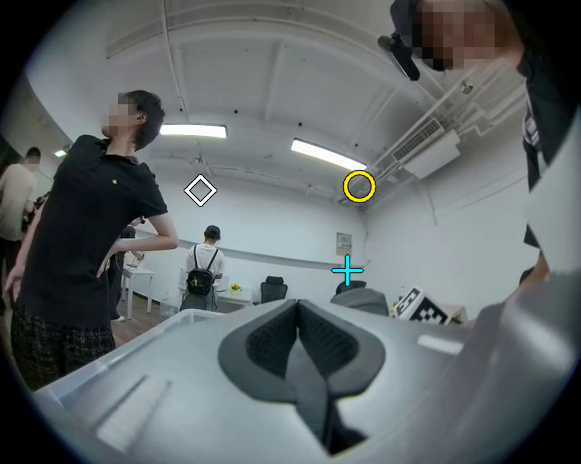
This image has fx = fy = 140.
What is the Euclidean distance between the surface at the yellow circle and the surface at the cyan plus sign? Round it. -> It's about 6 ft.
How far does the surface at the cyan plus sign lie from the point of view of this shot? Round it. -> It's roughly 10 ft from the lens.
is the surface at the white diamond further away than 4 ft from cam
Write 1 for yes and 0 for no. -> 1
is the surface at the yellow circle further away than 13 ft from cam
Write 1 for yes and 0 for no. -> 0
